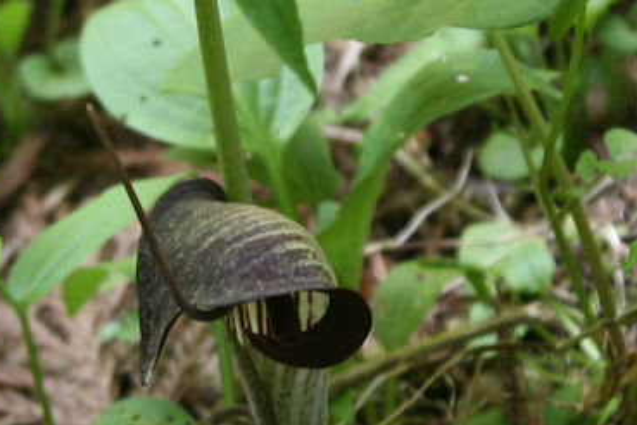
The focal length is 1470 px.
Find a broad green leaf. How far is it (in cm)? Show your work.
Location: (399, 126)
Edge pixels: (325, 249), (484, 50)
Apparent size = √((484 - 325)² + (249 - 50)²) = 255 px
Actual size ≈ 9.0 cm
Depth = focal length · actual size / apparent size = 1470 · 9.0 / 255 = 51.9 cm
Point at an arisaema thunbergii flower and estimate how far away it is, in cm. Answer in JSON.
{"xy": [252, 310], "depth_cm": 41.6}
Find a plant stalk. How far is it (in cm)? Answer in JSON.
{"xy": [577, 218], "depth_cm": 50.4}
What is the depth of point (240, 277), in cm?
37.6
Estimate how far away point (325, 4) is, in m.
0.45
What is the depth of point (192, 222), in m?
0.40
